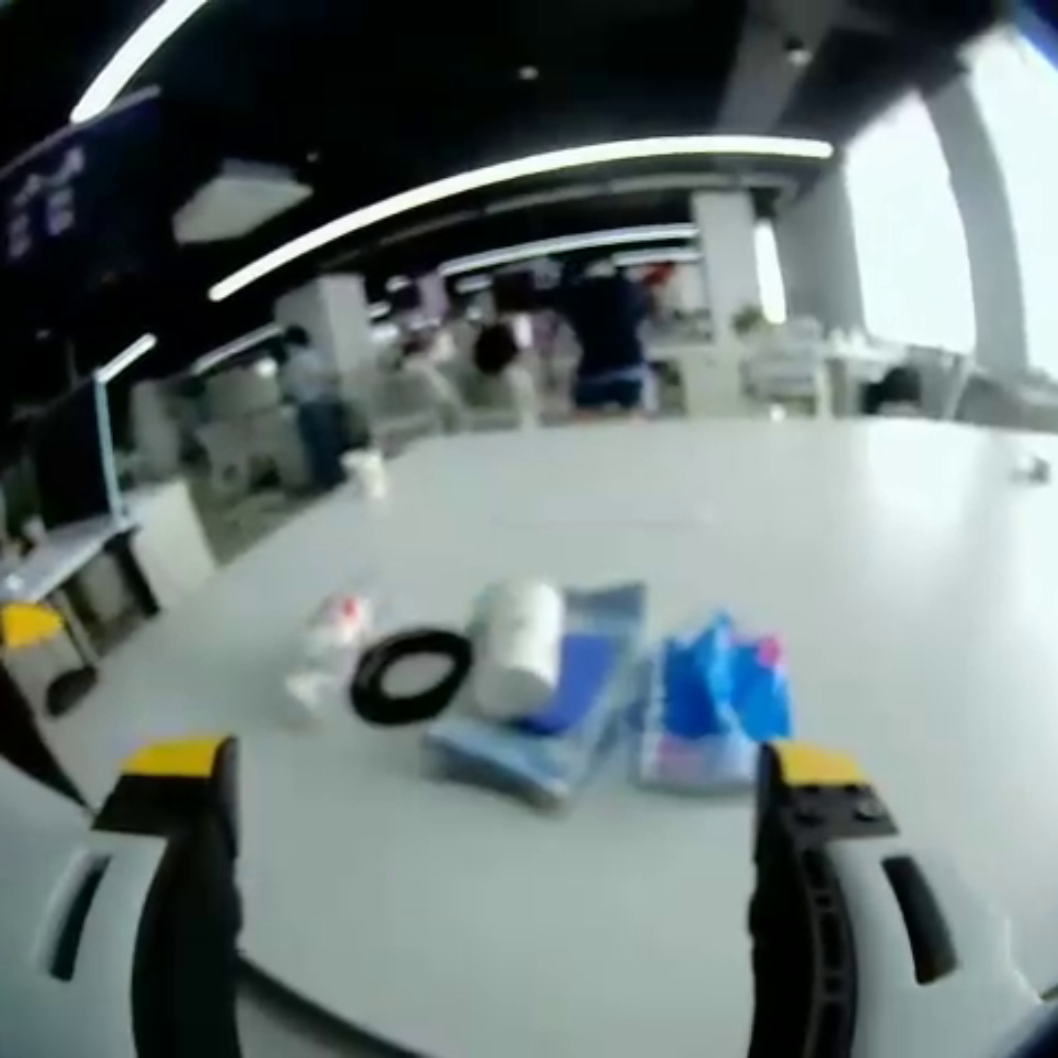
(1) i wonder if the white cylindrical roll at pixel column 519, row 611 is wider than 3.3 cm
Reply YES or NO.
Solution: YES
(2) Please estimate the real-world length of the white cylindrical roll at pixel column 519, row 611, taking its longest visible dimension. In centimeters, please. Number only.
Solution: 9.9
